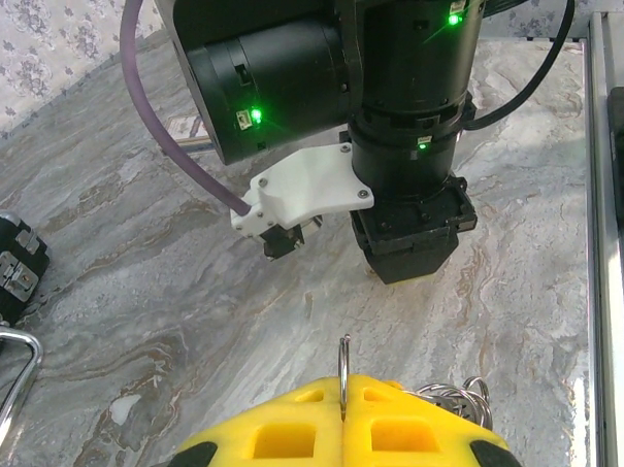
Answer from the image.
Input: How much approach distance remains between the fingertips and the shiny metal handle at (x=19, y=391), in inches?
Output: Along the gripper's pointing direction, the shiny metal handle at (x=19, y=391) lies ahead of the fingertips by 5.8 in.
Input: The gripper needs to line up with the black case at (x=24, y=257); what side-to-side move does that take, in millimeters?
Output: To be in line with the black case at (x=24, y=257), the fingertips should slide 271 mm left.
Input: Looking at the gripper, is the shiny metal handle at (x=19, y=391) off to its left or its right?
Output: In the photo, the shiny metal handle at (x=19, y=391) is found to the left of the gripper.
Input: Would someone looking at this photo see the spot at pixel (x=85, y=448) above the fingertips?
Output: No.
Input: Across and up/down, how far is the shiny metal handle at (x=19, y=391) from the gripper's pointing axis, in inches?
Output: The sideways and vertical offset from the gripper's axis to the shiny metal handle at (x=19, y=391) is 9.2 in left and 5.8 in down.
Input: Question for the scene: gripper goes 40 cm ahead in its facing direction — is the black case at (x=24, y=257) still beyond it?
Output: No.
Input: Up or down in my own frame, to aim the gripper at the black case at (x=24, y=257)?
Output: For pointing at the black case at (x=24, y=257), the required vertical shift in gripper coordinates is down.
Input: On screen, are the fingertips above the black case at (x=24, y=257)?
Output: No.
